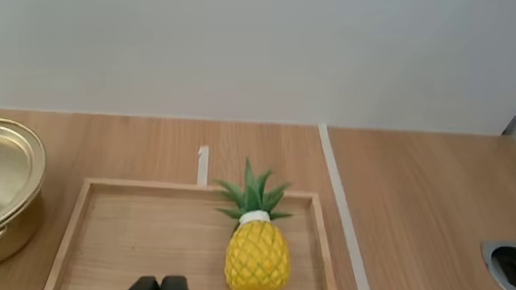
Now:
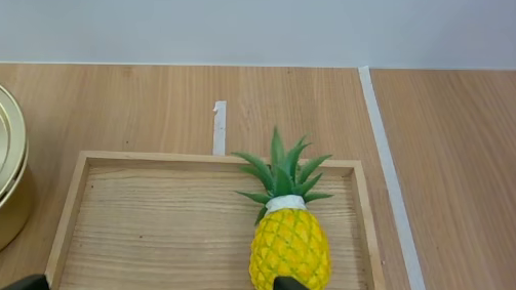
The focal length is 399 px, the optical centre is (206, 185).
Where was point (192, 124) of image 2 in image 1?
[179, 163]
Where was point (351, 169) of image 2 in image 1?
[310, 199]
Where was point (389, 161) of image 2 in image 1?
[342, 196]
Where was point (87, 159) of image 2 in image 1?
[91, 184]
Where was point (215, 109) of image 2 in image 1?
[200, 152]
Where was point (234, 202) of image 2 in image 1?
[213, 223]
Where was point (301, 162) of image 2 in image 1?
[268, 189]
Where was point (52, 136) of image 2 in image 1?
[60, 168]
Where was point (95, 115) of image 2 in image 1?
[98, 153]
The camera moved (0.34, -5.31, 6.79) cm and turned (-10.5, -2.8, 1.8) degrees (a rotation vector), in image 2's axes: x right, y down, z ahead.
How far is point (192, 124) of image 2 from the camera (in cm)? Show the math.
In image 1: (179, 163)
Lens distortion: small
Without the rotation = (179, 163) rotated by (10.5, 2.8, -1.8) degrees = (196, 89)
Parallax in y = 89 - 124 = -35 px
Pixels from centre = 89 - 185 = -96 px
Depth = (focal length * move down - pixels from centre * move ahead) / parallax = (399 * (-5.31) - (-96) * 6.79) / (-35) = (-2118.69 - (-651.84)) / (-35) = -1466.85 / (-35) = 41.9 cm
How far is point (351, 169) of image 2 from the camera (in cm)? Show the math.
In image 1: (310, 199)
Lens distortion: small
Without the rotation = (310, 199) rotated by (10.5, 2.8, -1.8) degrees = (332, 121)
Parallax in y = 121 - 169 = -48 px
Pixels from centre = 121 - 185 = -64 px
Depth = (focal length * move down - pixels from centre * move ahead) / parallax = (399 * (-5.31) - (-64) * 6.79) / (-48) = (-2118.69 - (-434.56)) / (-48) = -1684.13 / (-48) = 35.1 cm
